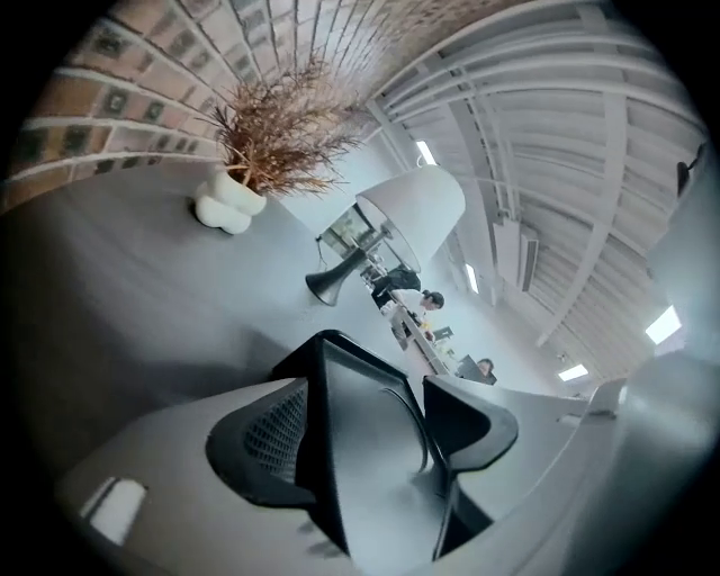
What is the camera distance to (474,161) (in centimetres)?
163.1

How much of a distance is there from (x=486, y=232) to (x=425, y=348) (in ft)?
8.214

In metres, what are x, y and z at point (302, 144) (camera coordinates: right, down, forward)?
(-0.078, -0.185, 0.168)

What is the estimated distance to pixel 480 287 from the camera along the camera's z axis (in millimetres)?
3851

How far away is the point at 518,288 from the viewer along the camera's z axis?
257.6 centimetres

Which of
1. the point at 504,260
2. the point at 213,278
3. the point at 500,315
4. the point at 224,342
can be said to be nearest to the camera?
the point at 224,342

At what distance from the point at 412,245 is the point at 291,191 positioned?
0.217 metres

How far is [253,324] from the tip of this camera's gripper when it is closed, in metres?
0.149

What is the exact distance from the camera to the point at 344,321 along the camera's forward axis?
0.390m

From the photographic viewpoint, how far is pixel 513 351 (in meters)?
3.100

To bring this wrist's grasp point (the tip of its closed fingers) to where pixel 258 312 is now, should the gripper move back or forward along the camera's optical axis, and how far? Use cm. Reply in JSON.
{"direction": "forward", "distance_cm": 8.1}

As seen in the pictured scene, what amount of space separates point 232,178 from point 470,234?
384.0 cm

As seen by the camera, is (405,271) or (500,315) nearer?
(405,271)

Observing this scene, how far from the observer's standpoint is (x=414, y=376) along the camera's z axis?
1.751 feet

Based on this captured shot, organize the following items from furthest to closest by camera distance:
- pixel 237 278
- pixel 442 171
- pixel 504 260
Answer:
pixel 504 260, pixel 442 171, pixel 237 278

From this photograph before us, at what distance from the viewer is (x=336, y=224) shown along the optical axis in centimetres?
347.9

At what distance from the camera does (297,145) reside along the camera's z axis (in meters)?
0.167

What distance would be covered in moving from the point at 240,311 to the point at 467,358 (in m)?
1.746

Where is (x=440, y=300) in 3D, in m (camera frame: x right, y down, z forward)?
(0.922, 0.127, 1.947)

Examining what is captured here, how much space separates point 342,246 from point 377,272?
100.4cm

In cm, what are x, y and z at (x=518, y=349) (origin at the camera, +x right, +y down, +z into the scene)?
(362.2, 138.7, 306.5)

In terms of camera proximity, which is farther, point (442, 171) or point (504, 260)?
point (504, 260)

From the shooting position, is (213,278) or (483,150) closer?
(213,278)

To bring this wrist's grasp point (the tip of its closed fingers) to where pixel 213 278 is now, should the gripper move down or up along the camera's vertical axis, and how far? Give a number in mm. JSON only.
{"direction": "up", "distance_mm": 67}

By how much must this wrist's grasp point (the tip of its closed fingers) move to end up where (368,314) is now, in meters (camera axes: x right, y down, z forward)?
(0.008, 0.030, 0.471)

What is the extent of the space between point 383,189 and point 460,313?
4.450 m

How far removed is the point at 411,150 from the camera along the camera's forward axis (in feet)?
7.916
